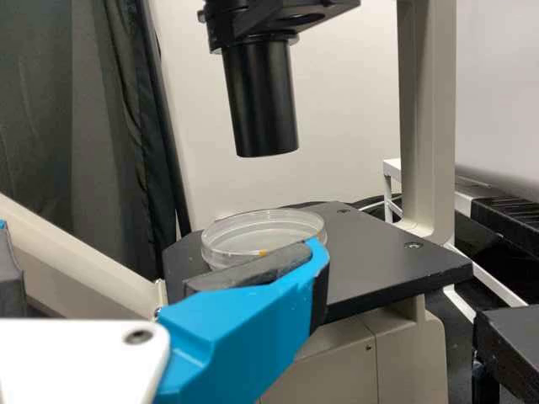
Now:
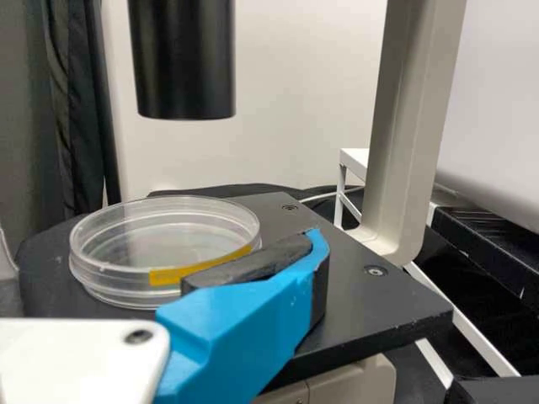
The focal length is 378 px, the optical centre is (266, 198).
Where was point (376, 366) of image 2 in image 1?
[426, 320]
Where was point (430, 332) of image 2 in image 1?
[456, 279]
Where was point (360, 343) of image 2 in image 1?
[403, 288]
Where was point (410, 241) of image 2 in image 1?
[442, 224]
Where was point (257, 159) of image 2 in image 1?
[308, 181]
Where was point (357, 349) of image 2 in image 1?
[402, 292]
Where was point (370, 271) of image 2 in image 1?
[410, 246]
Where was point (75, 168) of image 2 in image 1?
[152, 208]
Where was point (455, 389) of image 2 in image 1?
[479, 316]
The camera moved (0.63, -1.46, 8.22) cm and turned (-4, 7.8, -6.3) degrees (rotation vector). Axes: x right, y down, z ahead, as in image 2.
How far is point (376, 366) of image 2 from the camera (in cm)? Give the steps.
In image 1: (426, 320)
Lens distortion: small
Without the rotation = (426, 320) rotated by (4, -7.8, 6.3) degrees = (354, 300)
Disparity in y = 300 - 366 = -66 px
Pixels from centre = 300 - 198 = 102 px
Depth = (focal length * move down - pixels from centre * move ahead) / disparity = (378 * (-1.46) - 102 * 8.22) / (-66) = (-551.88 - 838.44) / (-66) = -1390.32 / (-66) = 21.1 cm
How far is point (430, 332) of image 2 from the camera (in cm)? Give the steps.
In image 1: (456, 279)
Lens distortion: small
Without the rotation = (456, 279) rotated by (4, -7.8, 6.3) degrees = (386, 264)
Disparity in y = 264 - 332 = -68 px
Pixels from centre = 264 - 198 = 66 px
Depth = (focal length * move down - pixels from centre * move ahead) / disparity = (378 * (-1.46) - 66 * 8.22) / (-68) = (-551.88 - 542.52) / (-68) = -1094.4 / (-68) = 16.1 cm
